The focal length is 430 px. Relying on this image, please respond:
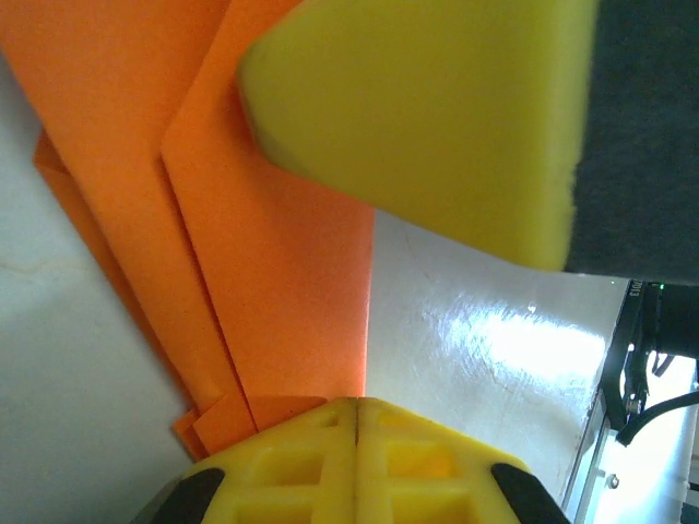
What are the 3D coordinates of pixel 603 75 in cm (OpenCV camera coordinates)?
(2.0, -1.5, 3.4)

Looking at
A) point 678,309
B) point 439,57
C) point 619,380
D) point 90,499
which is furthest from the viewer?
point 678,309

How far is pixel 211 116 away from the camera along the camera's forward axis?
0.062m

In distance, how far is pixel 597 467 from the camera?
10.56 inches

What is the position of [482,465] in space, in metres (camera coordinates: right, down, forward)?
(0.020, 0.030, 0.063)

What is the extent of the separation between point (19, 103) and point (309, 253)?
46 millimetres

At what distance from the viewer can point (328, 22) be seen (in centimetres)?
4.0

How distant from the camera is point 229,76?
0.062 metres

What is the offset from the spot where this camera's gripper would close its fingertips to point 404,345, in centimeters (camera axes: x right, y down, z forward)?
(1.3, -1.3, 2.0)

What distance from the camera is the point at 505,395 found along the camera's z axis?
0.531 ft

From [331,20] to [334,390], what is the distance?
6.9 cm

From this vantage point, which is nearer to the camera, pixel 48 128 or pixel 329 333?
pixel 48 128

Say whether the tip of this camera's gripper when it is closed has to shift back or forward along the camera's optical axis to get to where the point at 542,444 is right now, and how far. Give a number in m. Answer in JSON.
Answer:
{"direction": "forward", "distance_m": 0.101}

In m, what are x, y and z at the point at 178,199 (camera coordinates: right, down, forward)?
(-0.025, -0.009, 0.061)

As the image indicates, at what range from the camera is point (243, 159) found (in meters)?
0.066

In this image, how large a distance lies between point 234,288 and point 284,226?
0.013 metres

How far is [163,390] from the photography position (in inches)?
2.66

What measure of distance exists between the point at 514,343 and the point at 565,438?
0.304 feet

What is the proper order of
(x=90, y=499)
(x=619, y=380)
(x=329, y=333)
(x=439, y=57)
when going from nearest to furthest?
1. (x=439, y=57)
2. (x=90, y=499)
3. (x=329, y=333)
4. (x=619, y=380)

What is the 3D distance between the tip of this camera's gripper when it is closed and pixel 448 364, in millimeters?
46

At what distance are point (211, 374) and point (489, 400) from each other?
11.4 cm

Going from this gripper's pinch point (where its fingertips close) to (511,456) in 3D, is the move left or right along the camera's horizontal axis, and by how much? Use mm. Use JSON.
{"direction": "right", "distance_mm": 24}

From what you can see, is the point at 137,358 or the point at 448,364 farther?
the point at 448,364

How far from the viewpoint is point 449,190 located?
0.140 ft

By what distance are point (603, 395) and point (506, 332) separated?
0.162 m

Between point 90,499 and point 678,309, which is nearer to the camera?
point 90,499

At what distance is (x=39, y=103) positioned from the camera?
5.1cm
